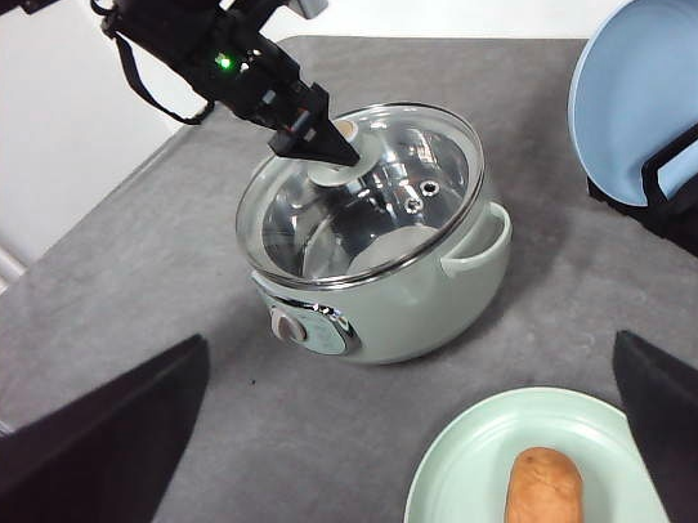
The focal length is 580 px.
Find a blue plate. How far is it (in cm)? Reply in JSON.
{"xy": [660, 66], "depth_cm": 56.5}
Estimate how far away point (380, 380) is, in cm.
54.8
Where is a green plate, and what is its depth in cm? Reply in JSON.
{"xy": [461, 477], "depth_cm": 45.7}
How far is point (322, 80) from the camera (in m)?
0.987
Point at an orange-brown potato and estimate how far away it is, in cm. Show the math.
Location: (545, 494)
Opposite edges: (509, 484), (581, 484)
Size in pixels = 581 - 509 = 72 px
Actual size ≈ 4.8 cm
Distance from the camera = focal length × actual size / size in pixels = 580 × 4.8 / 72 = 38.7 cm
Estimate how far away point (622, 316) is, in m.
0.522
